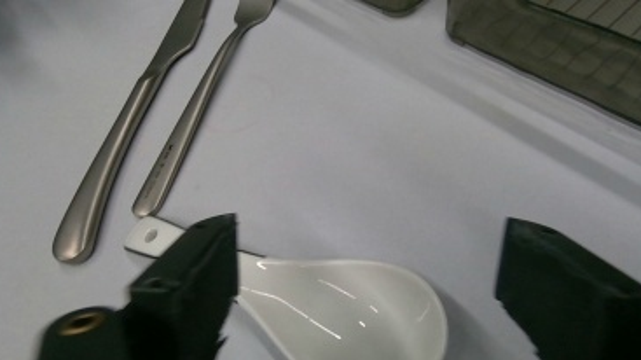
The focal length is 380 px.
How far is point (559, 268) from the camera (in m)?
0.073
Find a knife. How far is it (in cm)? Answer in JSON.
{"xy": [75, 235], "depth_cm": 16.4}
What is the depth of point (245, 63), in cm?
20.8
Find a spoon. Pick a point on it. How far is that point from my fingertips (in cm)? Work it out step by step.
Where the fingertips would meet: at (359, 232), depth: about 11.2 cm
Spoon: at (350, 315), depth: about 11.5 cm
Ahead = object depth - fingertip depth = 11.5 - 11.2 = 0.3 cm
Right of the fingertips: about -0.3 cm
Down from the fingertips: about 2.5 cm
Total distance = sqrt(ahead^2 + right^2 + down^2) = sqrt(0.3^2 + (-0.3)^2 + 2.5^2) = 2.5 cm
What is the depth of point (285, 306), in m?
0.124
